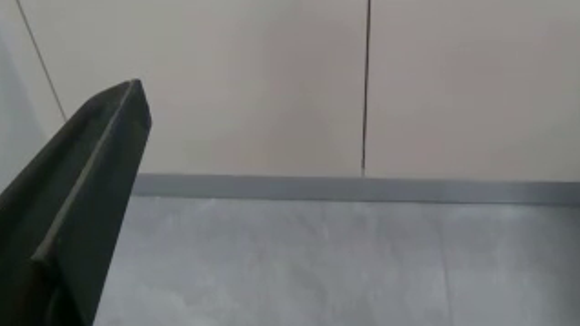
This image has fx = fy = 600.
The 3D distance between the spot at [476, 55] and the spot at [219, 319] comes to 50.4cm.
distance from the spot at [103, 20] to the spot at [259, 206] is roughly 41.1cm
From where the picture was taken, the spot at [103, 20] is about 69.0cm away.
